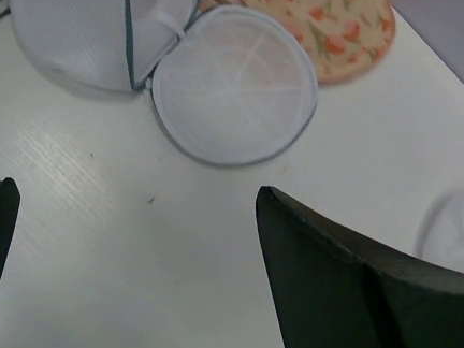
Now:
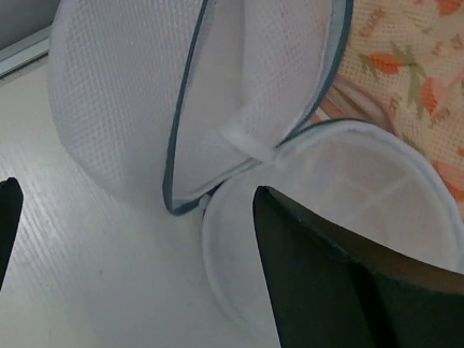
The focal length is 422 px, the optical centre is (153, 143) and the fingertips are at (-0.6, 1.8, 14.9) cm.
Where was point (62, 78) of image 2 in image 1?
[28, 19]
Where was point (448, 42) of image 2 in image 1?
out of view
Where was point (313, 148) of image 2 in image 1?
[205, 28]
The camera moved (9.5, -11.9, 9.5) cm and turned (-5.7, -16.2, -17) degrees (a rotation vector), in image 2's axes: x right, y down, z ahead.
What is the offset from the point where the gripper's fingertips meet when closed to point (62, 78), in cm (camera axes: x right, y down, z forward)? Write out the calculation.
Match in image 1: (28, 19)
Lens distortion: small
Without the rotation = (28, 19) rotated by (5.7, 16.2, 17) degrees = (195, -37)
Disparity in x = 195 - 62 = 133 px
Pixels from centre = 195 - 153 = 42 px
Depth = (focal length × move right - pixels from centre × move ahead) / disparity = (422 × 9.5 - 42 × 9.5) / 133 = (4009 - 399) / 133 = 3610 / 133 = 27.1 cm
Right of the camera = (x - centre x) × depth / focal length = (62 - 153) × 27.1 / 422 = -5.8 cm
Down from the camera = (y - centre y) × depth / focal length = (78 - 143) × 27.1 / 422 = -4.2 cm
Offset = (right, down, depth) - fingertips = (-5.8, -4.2, 27.1) - (-0.6, 1.8, 14.9) = (-5.2, -6.0, 12.2) cm
Between the fingers? no
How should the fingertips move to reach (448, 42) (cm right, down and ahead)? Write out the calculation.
Match in image 1: out of view, so can't triangulate
Depth ≈ 28.5 cm
Right of the camera ≈ 20.2 cm
Down from the camera ≈ -6.9 cm
Offset = (right, down, depth) - fingertips = (20.2, -6.9, 28.5) - (-0.6, 1.8, 14.9) = (20.8, -8.7, 13.6) cm
Between the fingers? no
